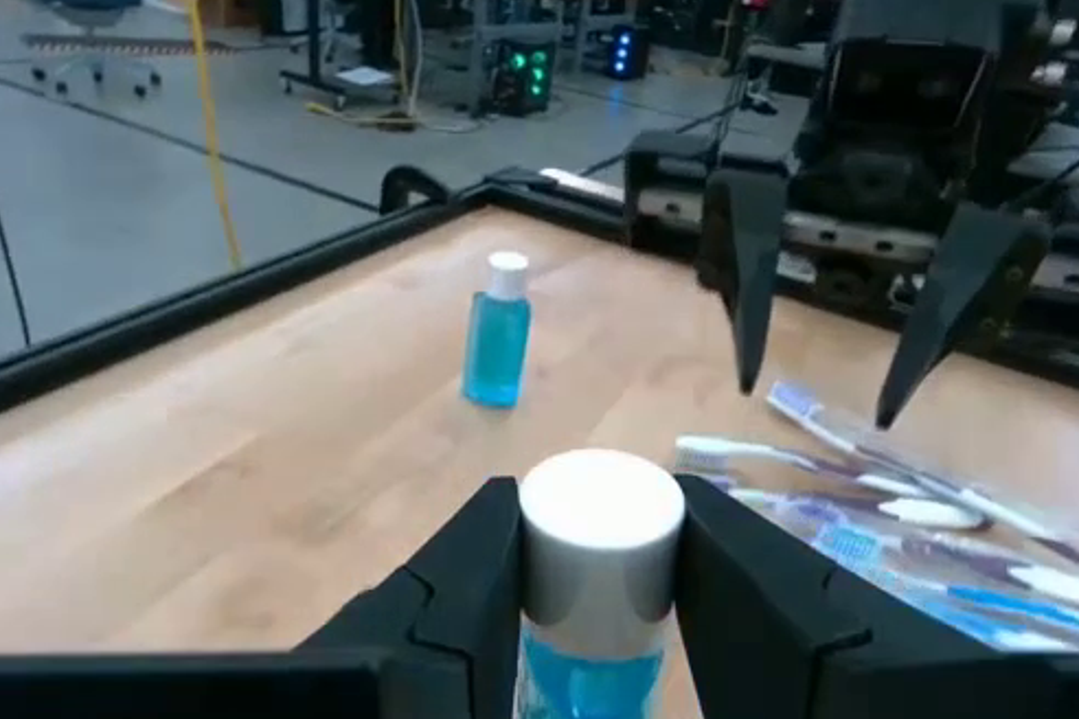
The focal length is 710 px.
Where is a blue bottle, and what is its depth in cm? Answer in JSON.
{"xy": [501, 314], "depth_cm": 39.5}
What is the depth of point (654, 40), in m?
6.112
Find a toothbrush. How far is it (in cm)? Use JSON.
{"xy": [792, 402], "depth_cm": 46.8}
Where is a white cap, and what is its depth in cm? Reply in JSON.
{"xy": [597, 494], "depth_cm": 9.6}
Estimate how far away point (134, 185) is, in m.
3.032
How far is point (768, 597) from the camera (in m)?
0.069
